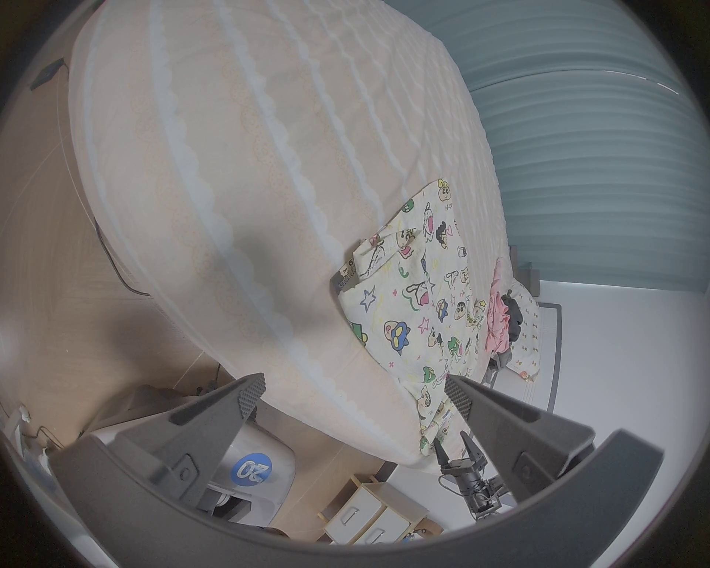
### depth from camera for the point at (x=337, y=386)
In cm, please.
19.3 cm

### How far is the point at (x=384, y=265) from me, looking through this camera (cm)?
18.7 cm

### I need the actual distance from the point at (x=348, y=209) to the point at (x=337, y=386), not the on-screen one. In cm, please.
18.7 cm

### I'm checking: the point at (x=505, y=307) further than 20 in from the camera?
yes

